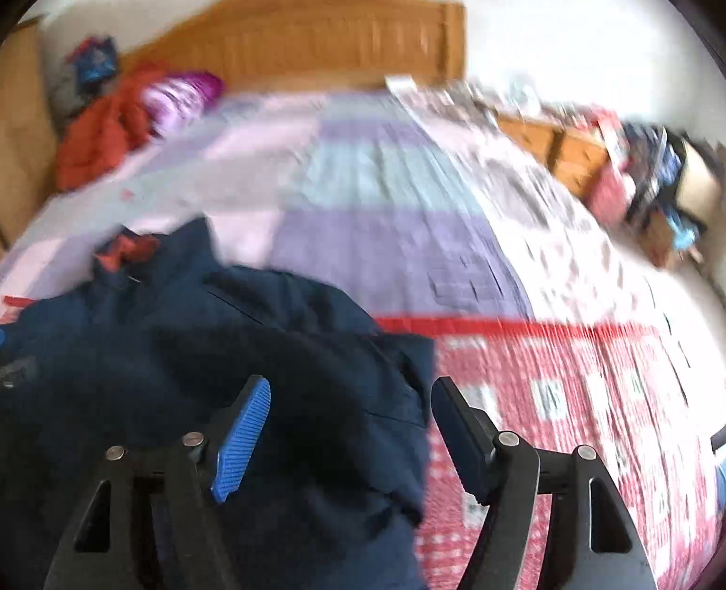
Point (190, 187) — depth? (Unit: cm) 51.2 centimetres
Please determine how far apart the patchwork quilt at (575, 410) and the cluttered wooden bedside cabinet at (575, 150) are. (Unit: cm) 165.5 centimetres
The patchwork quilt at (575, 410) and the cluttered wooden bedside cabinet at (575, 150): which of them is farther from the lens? The cluttered wooden bedside cabinet
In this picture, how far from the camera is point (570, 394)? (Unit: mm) 215 millimetres
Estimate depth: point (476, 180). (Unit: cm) 51.9 centimetres
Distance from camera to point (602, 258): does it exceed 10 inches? Yep
